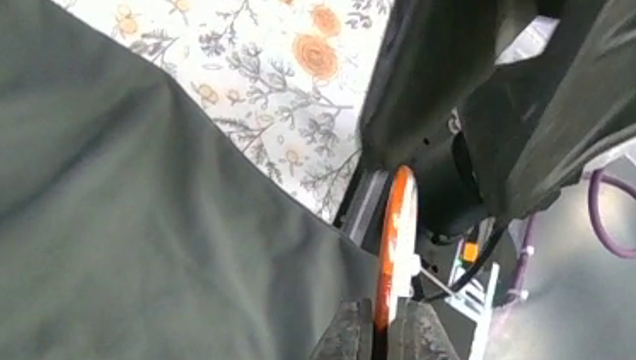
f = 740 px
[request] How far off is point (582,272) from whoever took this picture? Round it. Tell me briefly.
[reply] 25 in.
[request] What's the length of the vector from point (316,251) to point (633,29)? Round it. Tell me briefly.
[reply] Approximately 13 in.
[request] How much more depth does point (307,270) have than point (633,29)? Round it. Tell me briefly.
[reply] 12 in, approximately.
